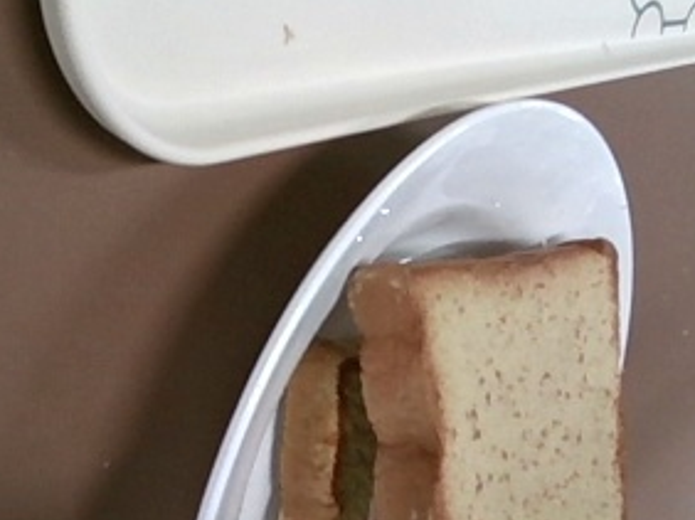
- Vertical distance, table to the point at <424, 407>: 4.4 cm.
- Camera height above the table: 14.3 cm.
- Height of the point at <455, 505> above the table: 5.3 cm.
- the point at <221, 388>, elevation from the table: 0.0 cm.
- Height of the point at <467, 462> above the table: 5.1 cm.
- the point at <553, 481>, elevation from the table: 5.7 cm.
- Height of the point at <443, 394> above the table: 4.6 cm.
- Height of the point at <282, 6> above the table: 0.0 cm.
